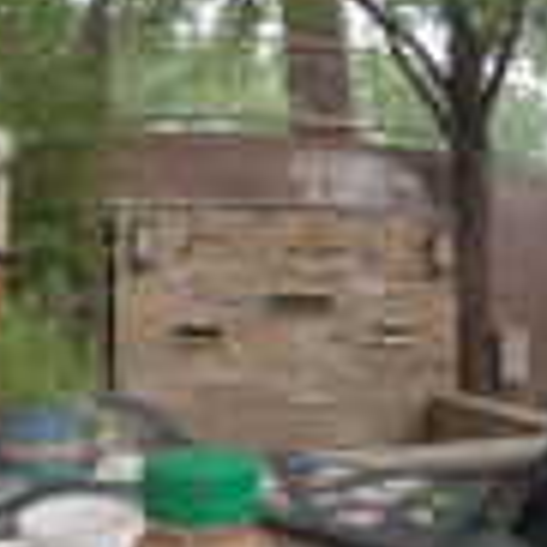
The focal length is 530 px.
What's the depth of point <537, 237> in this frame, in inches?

Point <537, 237> sits about 171 in away.

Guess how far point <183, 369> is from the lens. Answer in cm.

About 348 cm.

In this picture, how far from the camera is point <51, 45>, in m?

About 3.18 m from the camera.

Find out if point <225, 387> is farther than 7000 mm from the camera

no

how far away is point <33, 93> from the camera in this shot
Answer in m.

Point <33, 93> sits about 2.93 m away.

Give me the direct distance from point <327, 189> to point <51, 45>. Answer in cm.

Roughly 222 cm.

